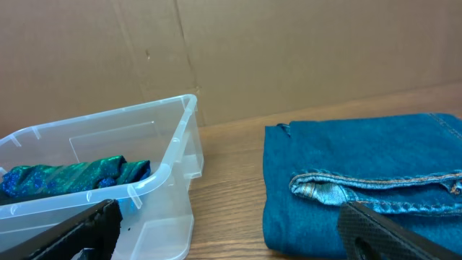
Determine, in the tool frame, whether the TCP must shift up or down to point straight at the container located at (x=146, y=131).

Down

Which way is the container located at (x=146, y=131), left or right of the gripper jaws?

Left

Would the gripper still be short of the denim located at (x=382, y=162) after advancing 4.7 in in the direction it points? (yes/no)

Yes

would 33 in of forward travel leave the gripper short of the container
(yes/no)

No

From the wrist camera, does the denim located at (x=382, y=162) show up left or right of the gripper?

Right

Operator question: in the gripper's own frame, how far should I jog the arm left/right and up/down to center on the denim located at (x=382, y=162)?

Right by 7.9 in, down by 3.8 in

